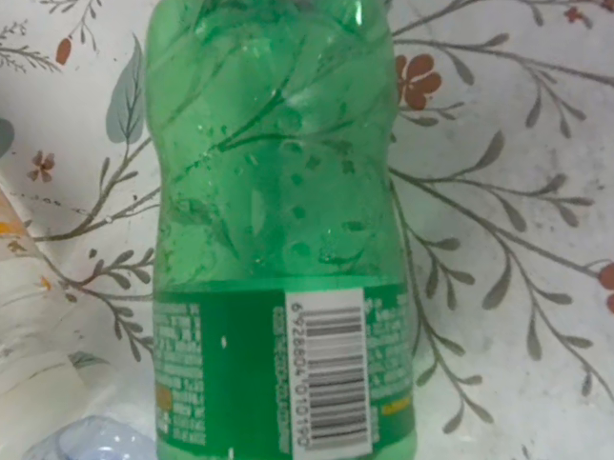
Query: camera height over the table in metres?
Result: 0.182 metres
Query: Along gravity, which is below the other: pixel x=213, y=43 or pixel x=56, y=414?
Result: pixel x=56, y=414
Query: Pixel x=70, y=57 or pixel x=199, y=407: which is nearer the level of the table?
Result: pixel x=70, y=57
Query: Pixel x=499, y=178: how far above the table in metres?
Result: 0.000 metres
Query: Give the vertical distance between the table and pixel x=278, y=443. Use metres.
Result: 0.060 metres
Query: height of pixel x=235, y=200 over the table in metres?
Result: 0.057 metres
